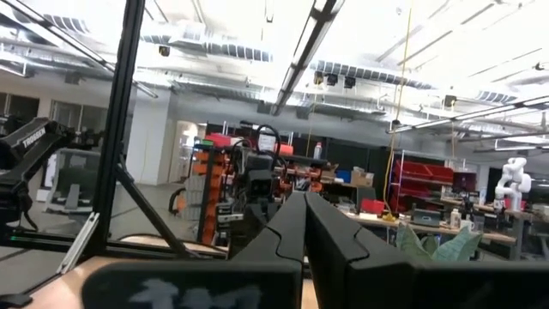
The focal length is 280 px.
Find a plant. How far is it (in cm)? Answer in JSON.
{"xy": [456, 250], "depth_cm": 39.2}
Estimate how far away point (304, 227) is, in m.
0.075
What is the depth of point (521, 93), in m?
3.772
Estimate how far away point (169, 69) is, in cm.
433.9
